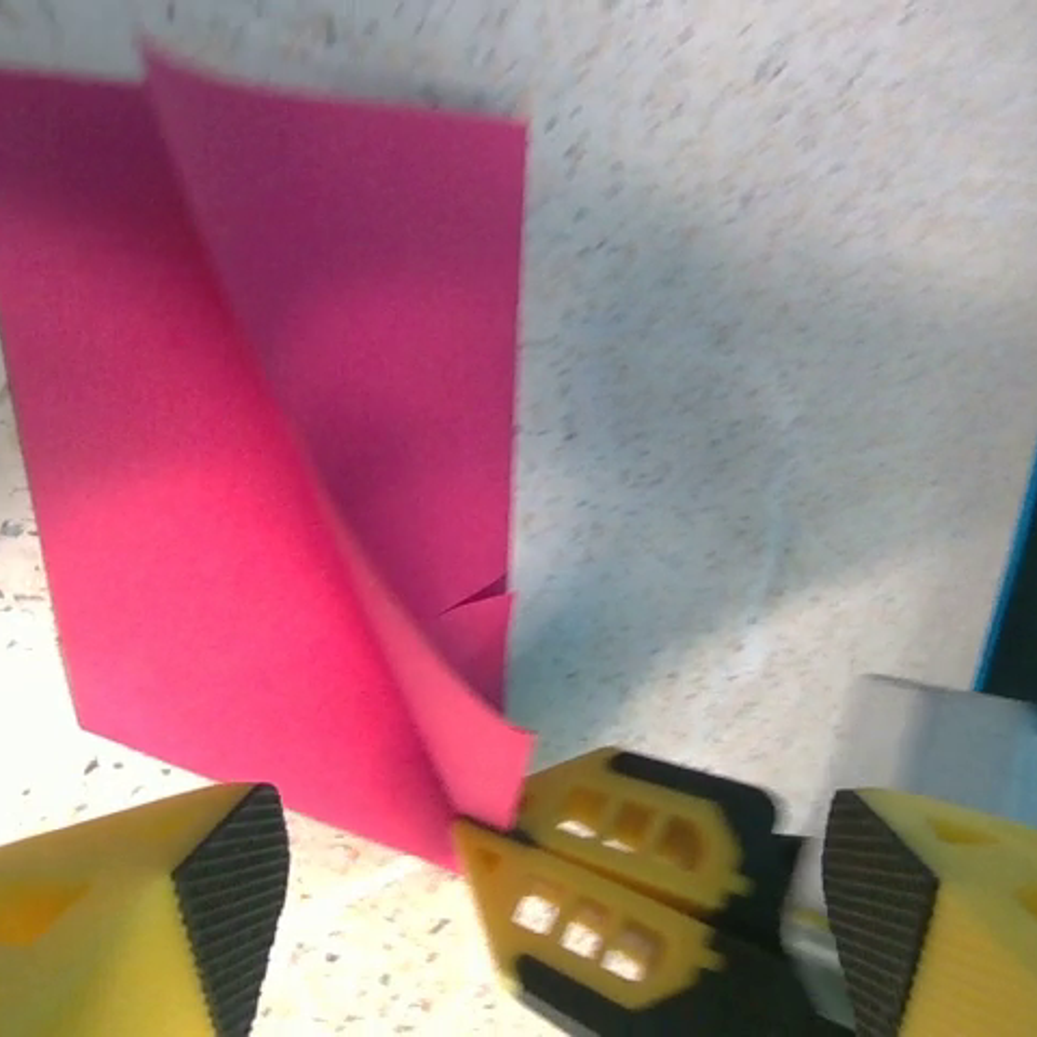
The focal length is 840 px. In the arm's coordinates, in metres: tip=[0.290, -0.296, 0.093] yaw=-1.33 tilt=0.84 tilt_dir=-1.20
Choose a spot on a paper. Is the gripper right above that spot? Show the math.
Paper: at (197, 433)
Where the gripper would land: (207, 602)
Error right in the image ~ 0.002 m
Error up in the image ~ 0.030 m
Image right, in the arm's axes = (cos(yaw), sin(yaw)) = (cos(-1.33), sin(-1.33)) = (0.238, -0.971)
Image up, in the arm's axes = (-sin(yaw), cos(yaw)) = (0.971, 0.238)
Move = error right * image right + error up * image up = 0.002 * (0.238, -0.971) + 0.030 * (0.971, 0.238) = (0.030, 0.005) m
Target = tip + move = (0.290, -0.296) + (0.030, 0.005) = (0.320, -0.291) m
Length of the move = sqrt(0.030**2 + 0.005**2) = 0.030 m
Lined up (within 0.02 m)? 0.030 >= 0.02, so no
